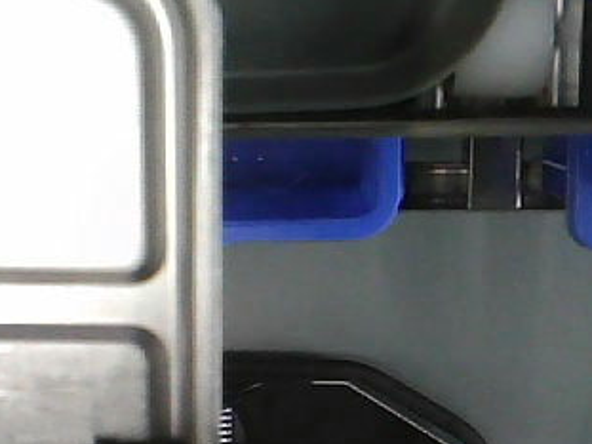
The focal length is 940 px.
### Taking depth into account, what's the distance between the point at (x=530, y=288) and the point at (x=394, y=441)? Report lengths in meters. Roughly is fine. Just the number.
0.24

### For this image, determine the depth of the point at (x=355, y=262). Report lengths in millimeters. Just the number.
1036

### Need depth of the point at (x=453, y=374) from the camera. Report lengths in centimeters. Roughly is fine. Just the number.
105

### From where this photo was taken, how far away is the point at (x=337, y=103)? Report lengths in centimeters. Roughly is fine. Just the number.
25

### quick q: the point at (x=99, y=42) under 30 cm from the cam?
yep

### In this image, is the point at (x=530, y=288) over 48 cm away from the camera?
yep

